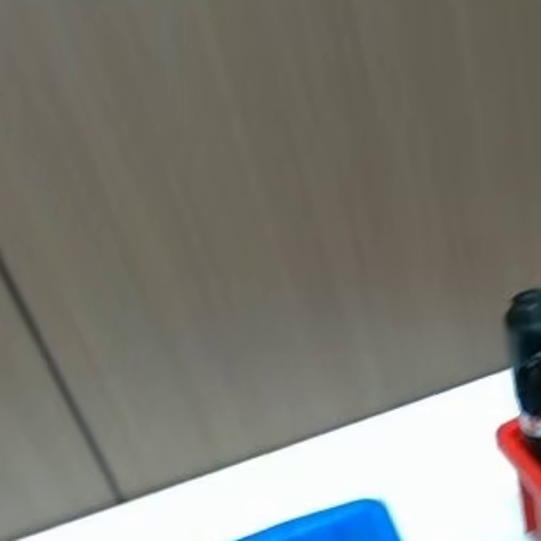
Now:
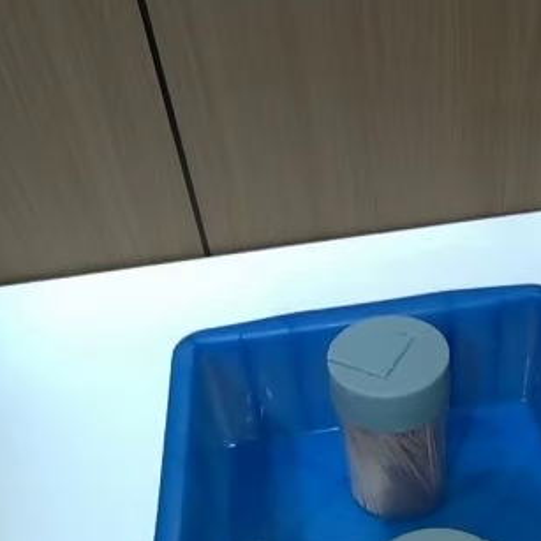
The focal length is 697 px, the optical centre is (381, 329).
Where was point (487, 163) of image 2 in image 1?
[348, 376]
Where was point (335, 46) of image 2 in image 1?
[194, 316]
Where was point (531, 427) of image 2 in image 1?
out of view
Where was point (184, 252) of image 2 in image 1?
[98, 504]
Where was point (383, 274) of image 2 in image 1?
[272, 491]
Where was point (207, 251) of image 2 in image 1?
[118, 497]
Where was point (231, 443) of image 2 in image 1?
out of view
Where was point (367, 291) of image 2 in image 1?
[258, 511]
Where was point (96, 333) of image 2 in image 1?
out of view
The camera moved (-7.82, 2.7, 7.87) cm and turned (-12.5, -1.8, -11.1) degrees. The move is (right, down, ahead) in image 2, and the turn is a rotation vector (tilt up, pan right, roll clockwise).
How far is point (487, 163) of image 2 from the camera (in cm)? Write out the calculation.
Match in image 1: (348, 376)
Lens distortion: small
Without the rotation = (348, 376) rotated by (12.5, 1.8, 11.1) degrees = (376, 219)
Disparity in x = 376 − 487 = -111 px
Pixels from centre = 376 − 381 = -5 px
Depth = (focal length × move right − pixels from centre × move ahead) ÷ disparity = (697 × (-7.82) − (-5) × 7.87) ÷ (-111) = (-5450.54 − (-39.35)) ÷ (-111) = -5411.19 ÷ (-111) = 48.7 cm
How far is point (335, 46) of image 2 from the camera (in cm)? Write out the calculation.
Match in image 1: (194, 316)
Lens distortion: small
Without the rotation = (194, 316) rotated by (12.5, 1.8, 11.1) degrees = (232, 127)
Disparity in x = 232 − 335 = -103 px
Pixels from centre = 232 − 381 = -149 px
Depth = (focal length × move right − pixels from centre × move ahead) ÷ disparity = (697 × (-7.82) − (-149) × 7.87) ÷ (-103) = (-5450.54 − (-1172.63)) ÷ (-103) = -4277.91 ÷ (-103) = 41.5 cm
